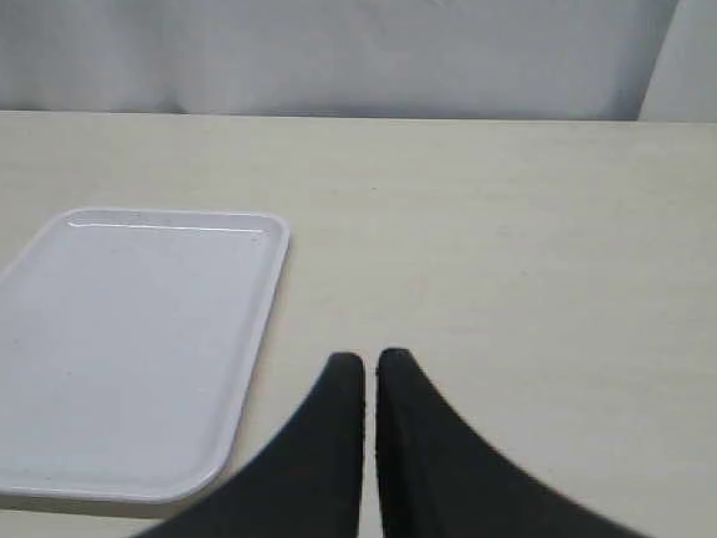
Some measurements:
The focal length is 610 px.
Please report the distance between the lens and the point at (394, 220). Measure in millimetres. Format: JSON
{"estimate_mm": 499}
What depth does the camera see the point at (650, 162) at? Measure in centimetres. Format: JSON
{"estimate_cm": 57.8}
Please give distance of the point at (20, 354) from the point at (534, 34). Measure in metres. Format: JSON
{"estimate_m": 0.520}
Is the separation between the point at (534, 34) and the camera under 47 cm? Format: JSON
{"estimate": false}
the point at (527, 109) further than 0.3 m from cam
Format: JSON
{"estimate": true}
